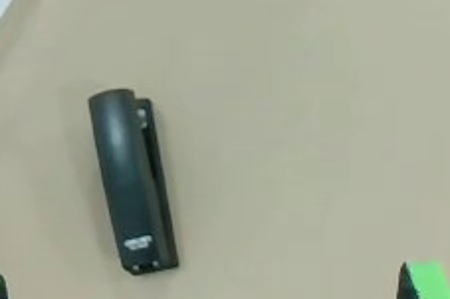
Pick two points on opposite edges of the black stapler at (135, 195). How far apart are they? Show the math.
Real span ≈ 11.7 cm
Edges: (117, 90), (149, 271)
Apparent span = √((149 - 117)² + (271 - 90)²) = 184 px
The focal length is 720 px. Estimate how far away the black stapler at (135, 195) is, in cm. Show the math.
Distance from the camera = focal length · real span / apparent span = 720 · 11.7 / 184 = 45.8 cm
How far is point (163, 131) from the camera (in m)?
0.49
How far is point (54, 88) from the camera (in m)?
0.52
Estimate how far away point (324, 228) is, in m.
0.45
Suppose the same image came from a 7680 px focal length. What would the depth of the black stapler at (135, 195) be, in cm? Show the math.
Distance from the camera = focal length · real span / apparent span = 7680 · 11.7 / 184 = 488.3 cm
